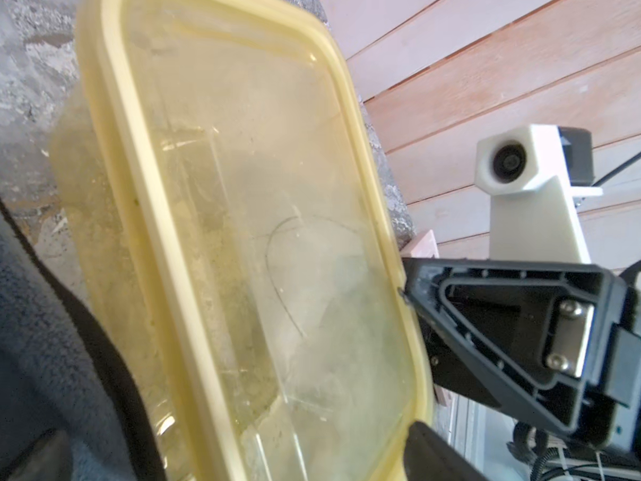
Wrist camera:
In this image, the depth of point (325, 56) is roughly 6.2 inches.
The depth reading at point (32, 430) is 3.4 inches.
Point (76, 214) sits 4.6 inches from the camera.
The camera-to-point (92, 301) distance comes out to 4.6 inches.
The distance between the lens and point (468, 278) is 6.4 inches.
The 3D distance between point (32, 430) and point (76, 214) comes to 2.7 inches.
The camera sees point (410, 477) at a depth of 4.0 inches.
